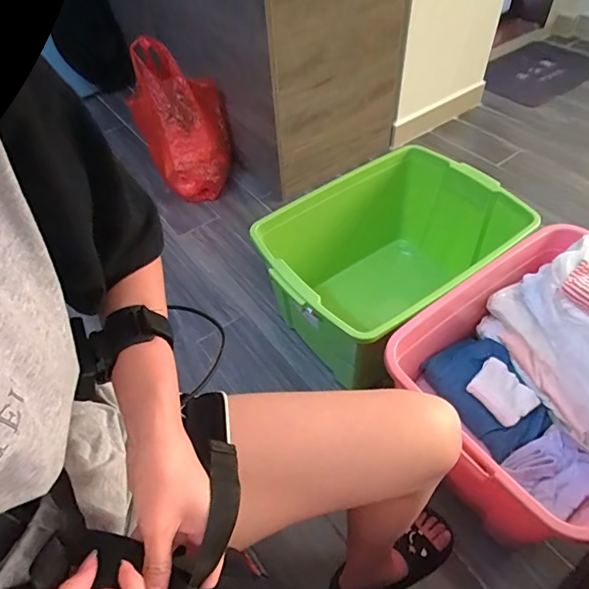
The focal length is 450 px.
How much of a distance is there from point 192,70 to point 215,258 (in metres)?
0.700

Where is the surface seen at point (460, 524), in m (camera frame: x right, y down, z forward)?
(0.319, 0.442, 0.867)

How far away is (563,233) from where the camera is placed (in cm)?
93.9

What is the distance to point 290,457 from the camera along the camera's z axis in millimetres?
463

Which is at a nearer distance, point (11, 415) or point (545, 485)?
point (11, 415)

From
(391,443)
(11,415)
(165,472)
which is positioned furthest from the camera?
(391,443)

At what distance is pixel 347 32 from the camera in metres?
1.275

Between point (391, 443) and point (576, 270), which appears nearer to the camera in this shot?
point (391, 443)

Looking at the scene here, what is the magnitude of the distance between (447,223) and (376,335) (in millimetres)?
555

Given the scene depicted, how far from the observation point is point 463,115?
1.774 meters

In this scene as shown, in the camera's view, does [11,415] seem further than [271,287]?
No

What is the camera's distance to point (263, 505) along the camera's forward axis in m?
0.448

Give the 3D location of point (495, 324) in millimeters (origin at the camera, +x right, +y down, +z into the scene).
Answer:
(416, 61, 931)

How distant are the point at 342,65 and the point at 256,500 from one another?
1280 mm

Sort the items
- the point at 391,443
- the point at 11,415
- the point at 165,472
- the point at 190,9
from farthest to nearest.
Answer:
the point at 190,9 → the point at 391,443 → the point at 165,472 → the point at 11,415

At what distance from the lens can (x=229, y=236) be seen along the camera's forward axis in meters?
1.420

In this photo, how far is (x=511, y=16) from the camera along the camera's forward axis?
1.947m

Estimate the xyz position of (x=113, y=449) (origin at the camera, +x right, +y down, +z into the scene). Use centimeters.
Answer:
(-16.4, 14.1, 40.9)

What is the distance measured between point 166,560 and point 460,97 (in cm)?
198.6

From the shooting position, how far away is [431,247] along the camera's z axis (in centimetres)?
128.6

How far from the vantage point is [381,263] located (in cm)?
139.2

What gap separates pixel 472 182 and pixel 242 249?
2.195 ft

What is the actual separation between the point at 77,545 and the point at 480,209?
3.508 feet
